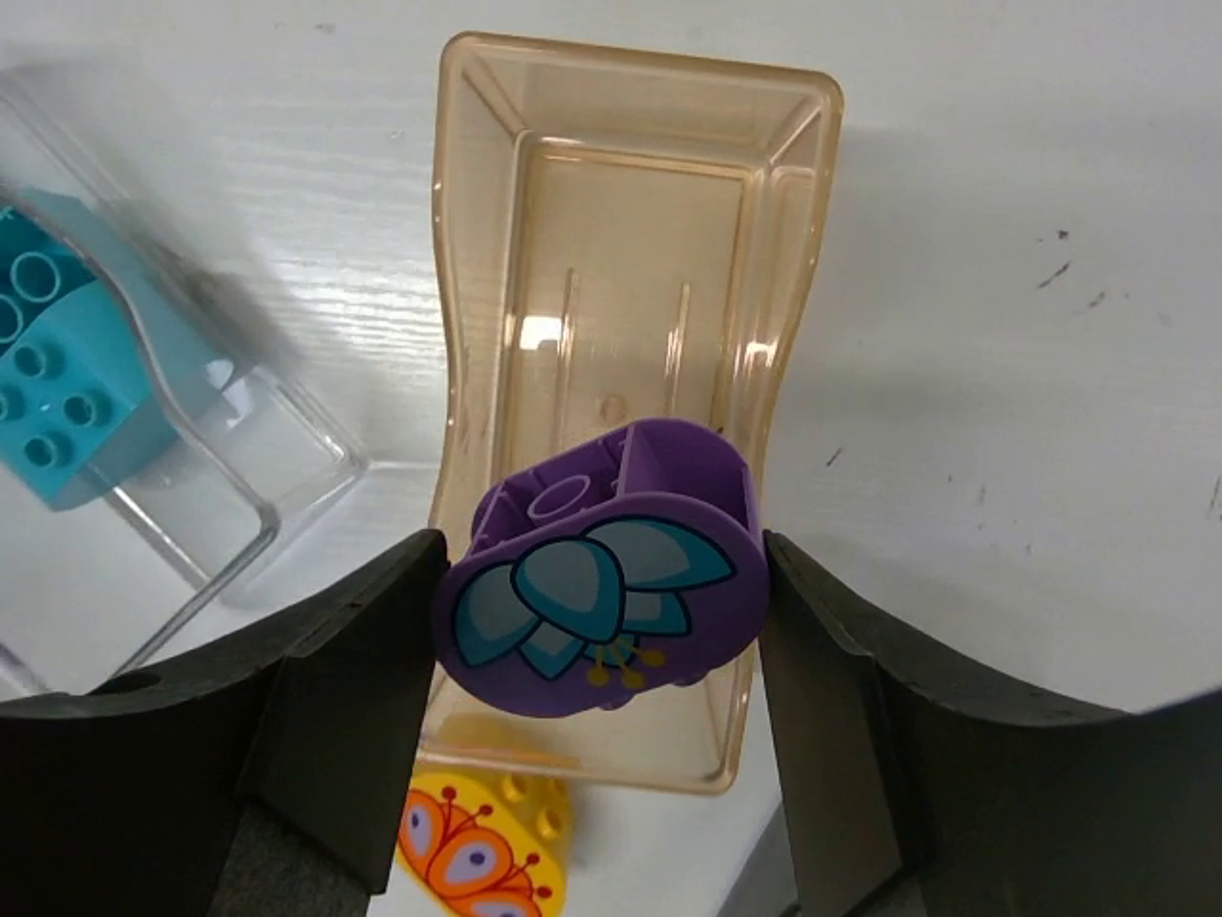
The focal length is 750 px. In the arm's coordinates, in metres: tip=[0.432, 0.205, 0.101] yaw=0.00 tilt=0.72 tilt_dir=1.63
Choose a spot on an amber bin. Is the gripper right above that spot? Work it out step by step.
Amber bin: pixel (631, 199)
Spot straight below the gripper: (598, 549)
Gap right in the picture ≈ 0.002 m
Gap up in the picture ≈ 0.080 m
Picture right, in the arm's axes = (cos(yaw), sin(yaw)) = (cos(0.00), sin(0.00)) = (1.000, 0.000)
Picture up, in the arm's axes = (-sin(yaw), cos(yaw)) = (0.000, 1.000)
Move = gap right · picture right + gap up · picture up = 0.002 · (1.000, 0.000) + 0.080 · (0.000, 1.000) = (0.002, 0.080) m
Goal = tip + move = (0.432, 0.205) + (0.002, 0.080) = (0.434, 0.285) m
Distance to move = √(0.002² + 0.080²) = 0.080 m
Lined up (within 0.02 m)? 0.080 ≥ 0.02, so no
